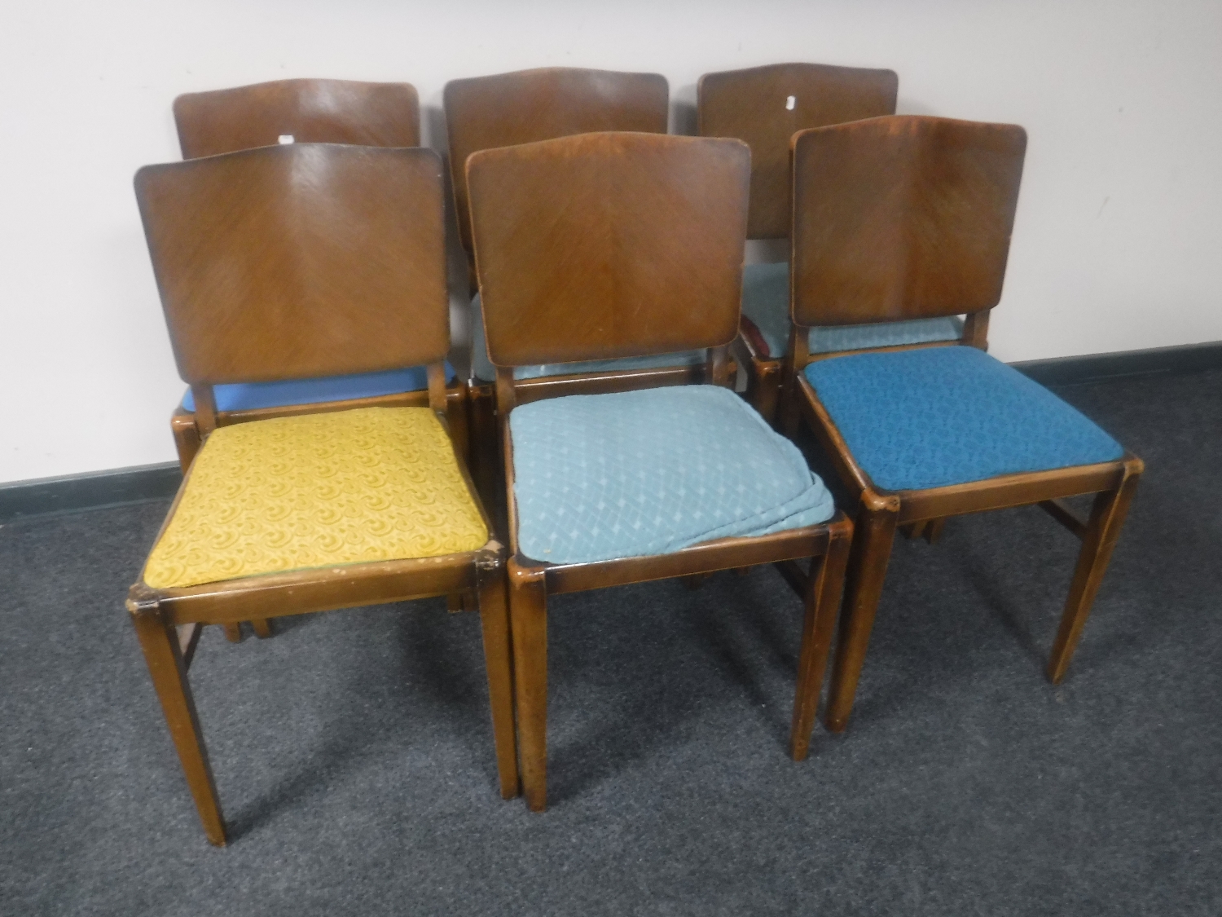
The camera sees the blue cushion near <654, 473> at a depth of 4.3 feet.
In this image, the depth of the wooden chair near <308, 467> is roughly 4.4 feet.
The estimated depth of the patterned fabric upholstery near <318, 498> from the camera is 4.2 feet.
Between the point at <789, 473> and the point at <1184, 722>, the nearer to the camera turns out to be the point at <789, 473>.
Along the camera's viewing axis, the curved wooden backrest near <300, 261> is 4.7 feet out.
From the lens, the point at <565, 13> is about 5.8 feet away.
From the look of it, the point at <472, 698> is 5.3 feet from the camera.
